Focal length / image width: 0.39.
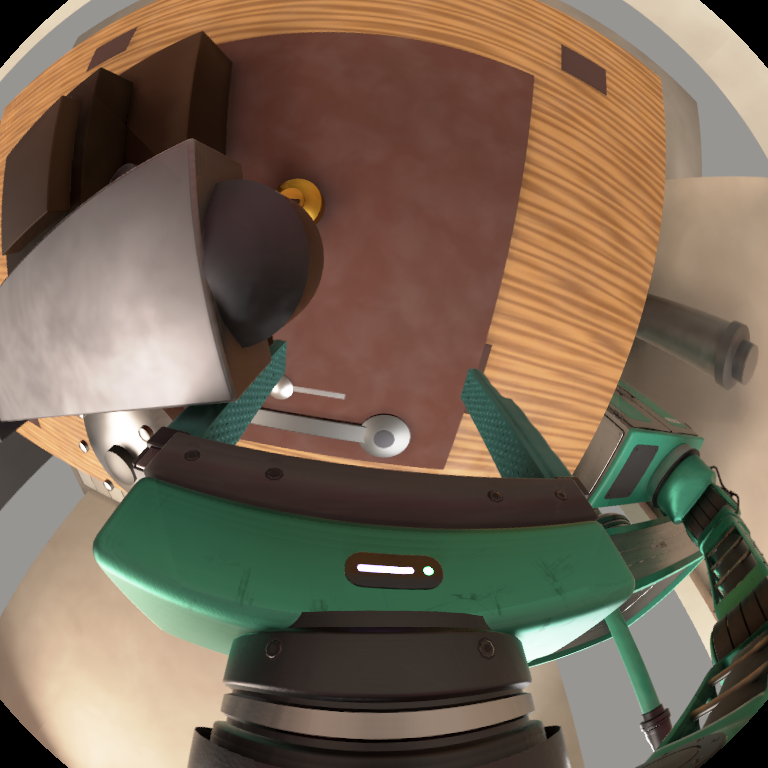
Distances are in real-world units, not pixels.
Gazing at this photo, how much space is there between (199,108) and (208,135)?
36 millimetres

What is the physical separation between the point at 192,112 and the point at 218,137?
0.198 feet

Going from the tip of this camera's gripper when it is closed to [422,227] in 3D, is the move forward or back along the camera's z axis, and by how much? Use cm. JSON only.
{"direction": "forward", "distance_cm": 8.6}

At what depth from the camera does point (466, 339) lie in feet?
1.143

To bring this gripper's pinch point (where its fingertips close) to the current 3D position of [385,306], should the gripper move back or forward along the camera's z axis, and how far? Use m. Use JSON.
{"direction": "forward", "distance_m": 0.123}

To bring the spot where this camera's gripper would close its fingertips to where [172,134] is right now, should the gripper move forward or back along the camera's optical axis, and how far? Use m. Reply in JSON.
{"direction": "back", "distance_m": 0.044}

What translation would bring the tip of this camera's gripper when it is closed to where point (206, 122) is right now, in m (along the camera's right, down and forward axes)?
(-0.182, -0.265, -0.020)

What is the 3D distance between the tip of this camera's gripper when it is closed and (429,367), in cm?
16.6

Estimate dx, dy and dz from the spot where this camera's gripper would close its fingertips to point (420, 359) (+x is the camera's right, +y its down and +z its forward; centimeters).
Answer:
(4.9, -1.9, 15.0)

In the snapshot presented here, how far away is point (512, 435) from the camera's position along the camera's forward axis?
0.134m

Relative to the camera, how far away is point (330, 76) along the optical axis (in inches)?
8.23

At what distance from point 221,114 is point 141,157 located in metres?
0.108

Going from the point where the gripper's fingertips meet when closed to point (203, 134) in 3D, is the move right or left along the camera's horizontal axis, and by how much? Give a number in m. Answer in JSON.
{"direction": "left", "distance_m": 0.181}

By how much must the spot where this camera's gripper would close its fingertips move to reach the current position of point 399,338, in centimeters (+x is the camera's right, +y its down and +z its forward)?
(2.3, -4.3, 13.9)

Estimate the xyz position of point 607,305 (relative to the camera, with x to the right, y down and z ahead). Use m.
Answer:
(0.315, -0.111, 0.330)

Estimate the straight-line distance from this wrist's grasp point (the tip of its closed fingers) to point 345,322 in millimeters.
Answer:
149

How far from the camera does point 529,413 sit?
39.8cm

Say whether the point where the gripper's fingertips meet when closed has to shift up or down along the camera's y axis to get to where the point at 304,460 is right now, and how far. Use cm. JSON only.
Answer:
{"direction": "down", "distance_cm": 3.0}

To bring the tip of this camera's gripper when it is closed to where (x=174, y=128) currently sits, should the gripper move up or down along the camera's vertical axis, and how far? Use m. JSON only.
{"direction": "up", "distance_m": 0.236}

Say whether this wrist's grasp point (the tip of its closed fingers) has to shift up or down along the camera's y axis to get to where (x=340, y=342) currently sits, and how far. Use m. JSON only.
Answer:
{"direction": "up", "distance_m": 0.039}
